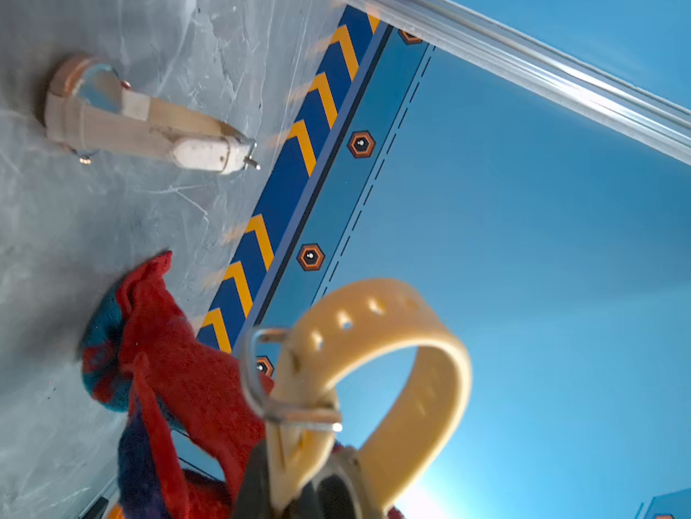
Of the spot at pixel (187, 97) and the spot at pixel (400, 301), the one farther from the camera is the spot at pixel (187, 97).
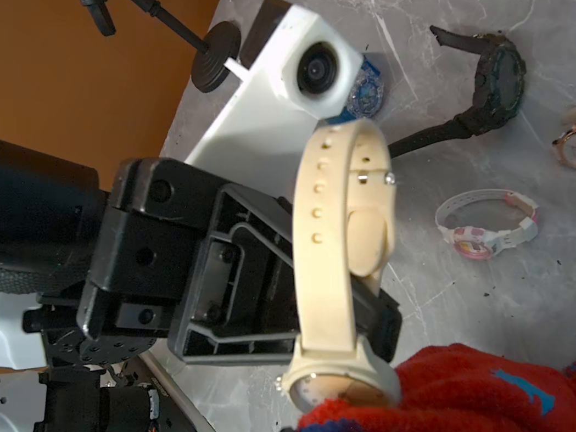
Of the cream watch at pixel (334, 242) and the spot at pixel (44, 113), the one farther from the camera is the spot at pixel (44, 113).
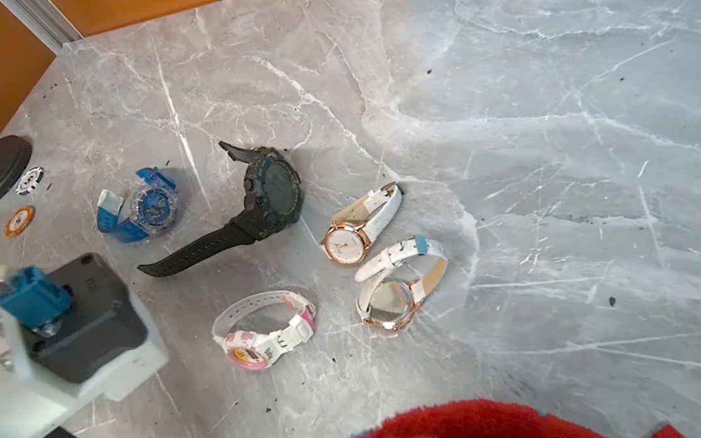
Of the spot at pixel (509, 294) and the spot at pixel (547, 57), the one farther from the camera is the spot at pixel (547, 57).
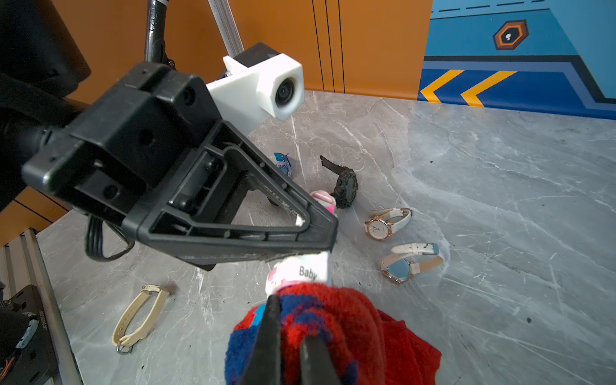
Of the blue dial at pixel (405, 263) and the red-and-blue cloth at pixel (350, 330), the one farther from the camera is the blue dial.
